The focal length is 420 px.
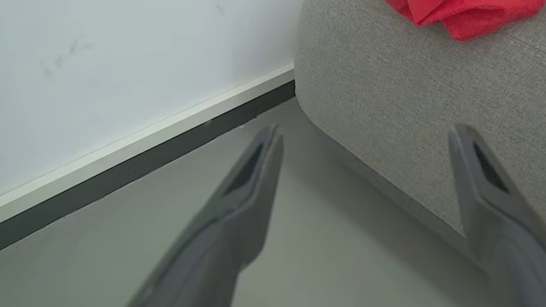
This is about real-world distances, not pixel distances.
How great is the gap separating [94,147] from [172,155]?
0.350 feet

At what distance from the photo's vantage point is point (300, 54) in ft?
1.612

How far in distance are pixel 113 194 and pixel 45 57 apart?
208 mm

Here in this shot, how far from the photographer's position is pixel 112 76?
51.8 centimetres

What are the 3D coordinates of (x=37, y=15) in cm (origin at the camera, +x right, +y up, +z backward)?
(-22.1, 13.2, -43.3)

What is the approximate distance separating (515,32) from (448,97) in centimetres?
8.0

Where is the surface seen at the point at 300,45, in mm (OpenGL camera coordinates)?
(34, 126, -486)

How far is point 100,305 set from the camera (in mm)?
501

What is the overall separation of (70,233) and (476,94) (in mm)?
498

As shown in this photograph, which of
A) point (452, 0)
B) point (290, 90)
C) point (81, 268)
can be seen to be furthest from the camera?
point (290, 90)

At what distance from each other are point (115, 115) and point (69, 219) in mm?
145

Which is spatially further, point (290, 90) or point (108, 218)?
point (290, 90)

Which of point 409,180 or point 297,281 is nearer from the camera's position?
point 409,180

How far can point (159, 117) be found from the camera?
59.3cm

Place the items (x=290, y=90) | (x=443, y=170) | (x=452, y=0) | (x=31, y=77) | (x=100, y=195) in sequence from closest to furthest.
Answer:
1. (x=452, y=0)
2. (x=443, y=170)
3. (x=31, y=77)
4. (x=100, y=195)
5. (x=290, y=90)

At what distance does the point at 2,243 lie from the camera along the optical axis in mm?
547

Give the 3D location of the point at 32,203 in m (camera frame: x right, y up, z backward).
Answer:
(-0.268, -0.056, -0.536)

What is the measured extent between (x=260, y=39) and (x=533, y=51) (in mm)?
402

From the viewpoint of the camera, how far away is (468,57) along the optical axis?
0.331m

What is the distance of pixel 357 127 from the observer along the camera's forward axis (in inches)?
18.05

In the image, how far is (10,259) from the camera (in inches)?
21.40

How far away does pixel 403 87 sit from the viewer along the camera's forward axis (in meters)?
0.384

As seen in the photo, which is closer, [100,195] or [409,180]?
[409,180]
